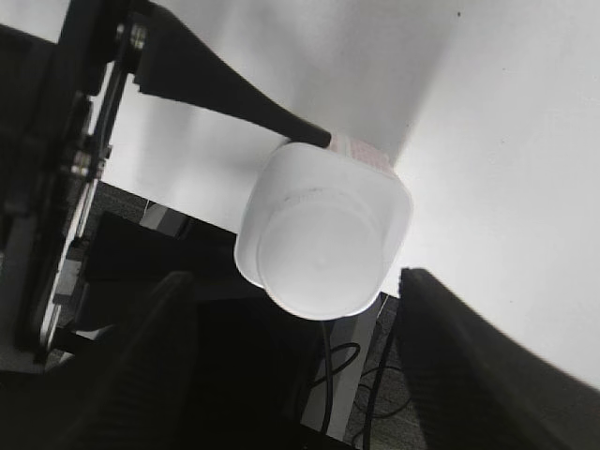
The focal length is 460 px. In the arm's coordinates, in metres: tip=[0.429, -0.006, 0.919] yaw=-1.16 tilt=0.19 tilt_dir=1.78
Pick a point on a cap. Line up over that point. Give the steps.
Cap: at (322, 247)
Where the gripper would land: (309, 264)
Offset right in the picture ≈ 0.003 m
Offset up in the picture ≈ 0.005 m
Picture right, in the arm's axes = (cos(yaw), sin(yaw)) = (cos(-1.16), sin(-1.16)) = (0.399, -0.917)
Picture up, in the arm's axes = (-sin(yaw), cos(yaw)) = (0.917, 0.399)
Move = offset right * picture right + offset up * picture up = 0.003 * (0.399, -0.917) + 0.005 * (0.917, 0.399) = (0.006, -0.001) m
Target = tip + move = (0.429, -0.006) + (0.006, -0.001) = (0.435, -0.007) m
Distance to move = sqrt(0.006^2 + (-0.001)^2) = 0.006 m
Lined up already (within 0.02 m)? 0.006 < 0.02, so yes
